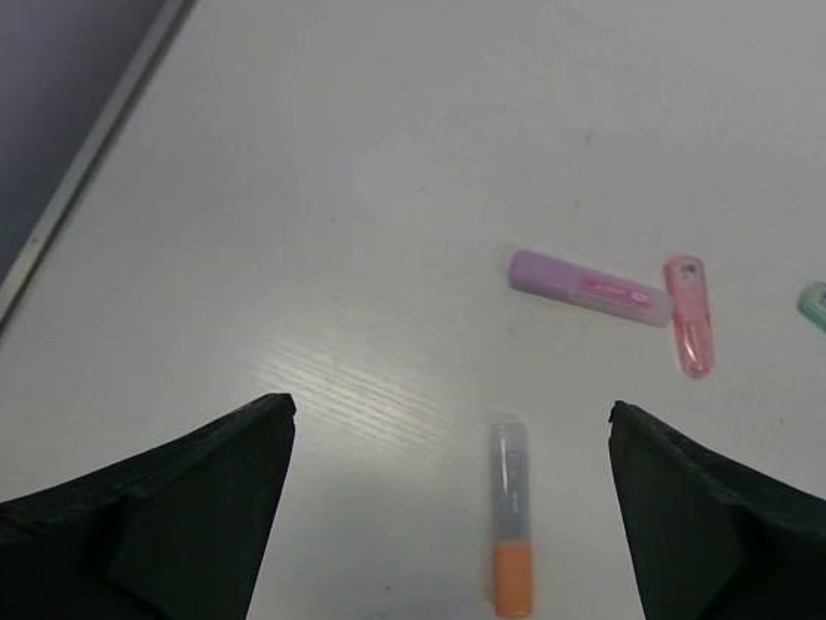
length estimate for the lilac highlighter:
118 millimetres
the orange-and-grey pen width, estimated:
25 millimetres
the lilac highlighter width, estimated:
25 millimetres
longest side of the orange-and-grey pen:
117 millimetres
